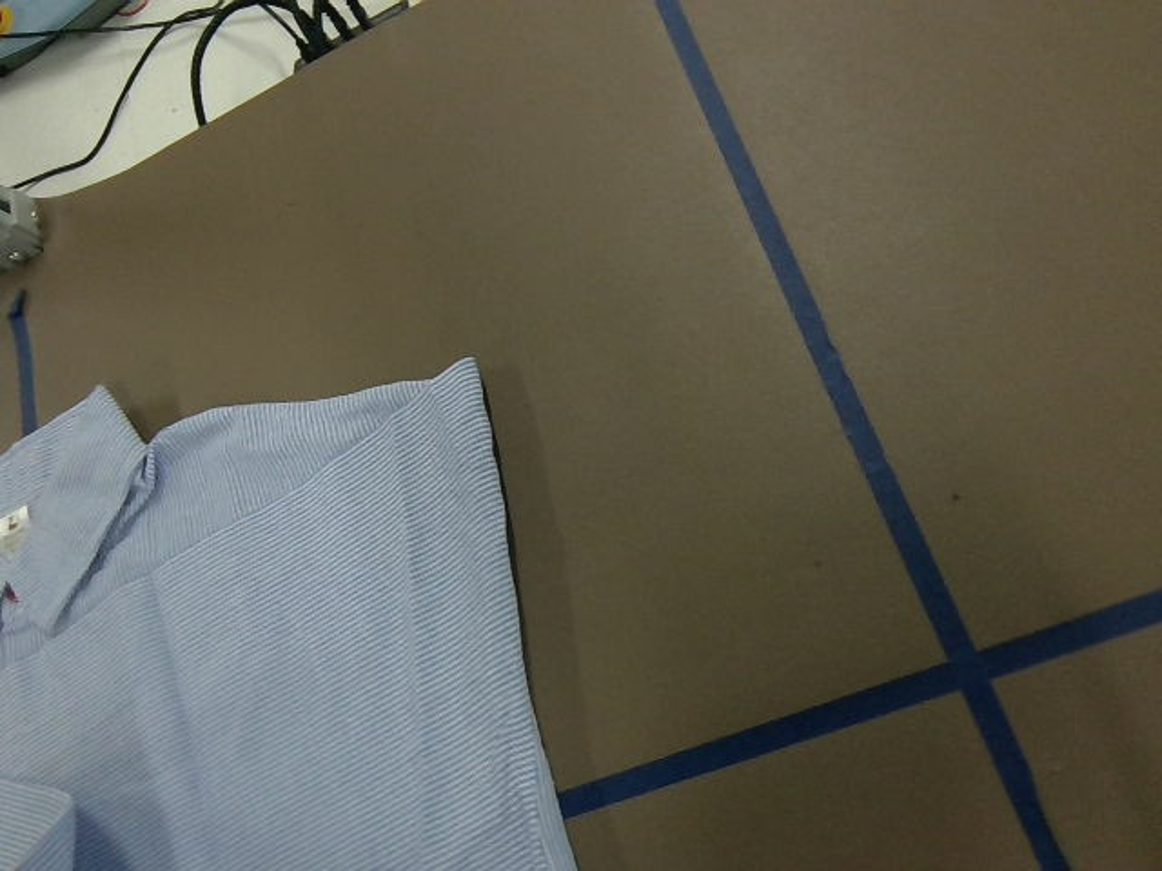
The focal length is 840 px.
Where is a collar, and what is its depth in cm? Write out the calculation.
Position in the image: (75, 470)
Endpoints: (7, 583), (108, 394)
Size in the image = √((108 - 7)² + (583 - 394)²) = 214 px
Real size ≈ 11.0 cm
Distance = focal length · real size / size in the image = 840 · 11.0 / 214 = 43.2 cm
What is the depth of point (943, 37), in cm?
35.2
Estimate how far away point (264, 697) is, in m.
0.371
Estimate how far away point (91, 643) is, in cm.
40.7
